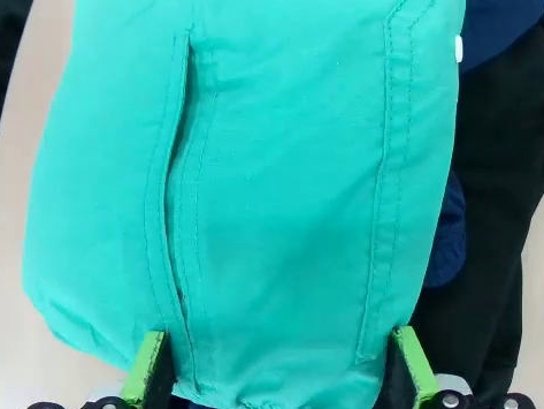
depth reading for the spot at (513, 141): 20.4 cm.
the spot at (476, 138) depth (from camera): 20.8 cm.
viewer distance to the spot at (525, 283): 23.2 cm.
estimated 3D distance, the spot at (21, 361) to the spot at (499, 340): 39.0 cm.
